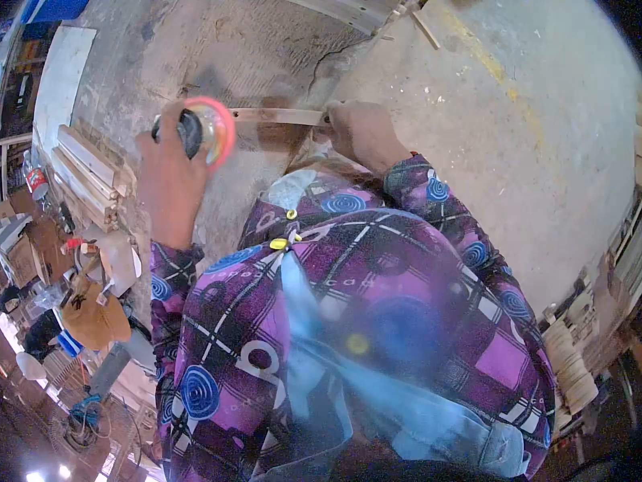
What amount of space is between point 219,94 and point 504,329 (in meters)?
0.462

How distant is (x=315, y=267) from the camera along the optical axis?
16.1 cm

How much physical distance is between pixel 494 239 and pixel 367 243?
1.645m

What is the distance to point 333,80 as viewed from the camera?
304 mm

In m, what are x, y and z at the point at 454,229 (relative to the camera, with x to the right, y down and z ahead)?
(0.163, -0.015, 0.269)

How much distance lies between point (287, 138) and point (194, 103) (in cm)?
15.3

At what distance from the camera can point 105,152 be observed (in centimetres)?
38.9

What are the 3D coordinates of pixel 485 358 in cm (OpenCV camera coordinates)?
(10.6, 7.3, 11.7)

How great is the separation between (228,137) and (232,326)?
26.6cm

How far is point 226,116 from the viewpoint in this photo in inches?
11.69

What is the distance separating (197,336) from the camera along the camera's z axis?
0.157 m

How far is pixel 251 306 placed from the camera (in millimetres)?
154

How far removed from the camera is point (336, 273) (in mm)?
157

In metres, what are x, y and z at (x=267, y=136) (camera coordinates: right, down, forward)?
(-0.082, -0.164, 0.355)

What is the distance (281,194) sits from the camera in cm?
30.2

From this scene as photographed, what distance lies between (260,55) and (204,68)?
101mm

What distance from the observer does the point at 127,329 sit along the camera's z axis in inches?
21.31
